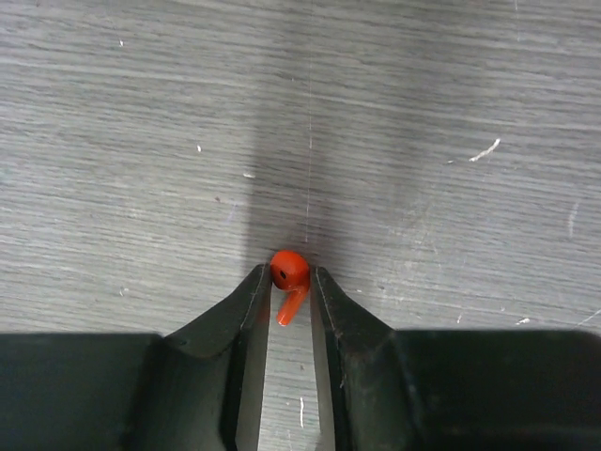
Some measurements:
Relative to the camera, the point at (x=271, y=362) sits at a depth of 6.5 in.
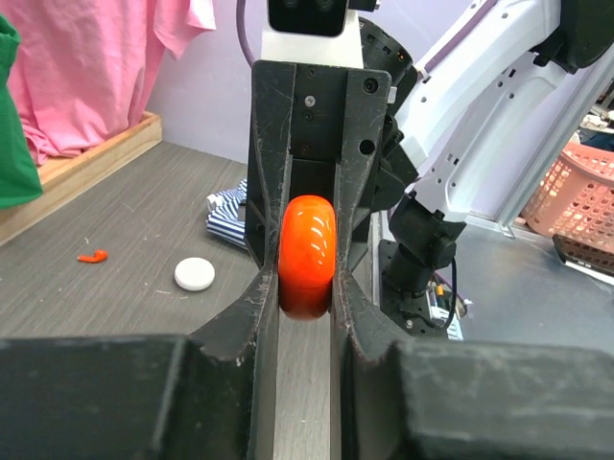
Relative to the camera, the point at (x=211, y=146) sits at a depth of 31.5 in.
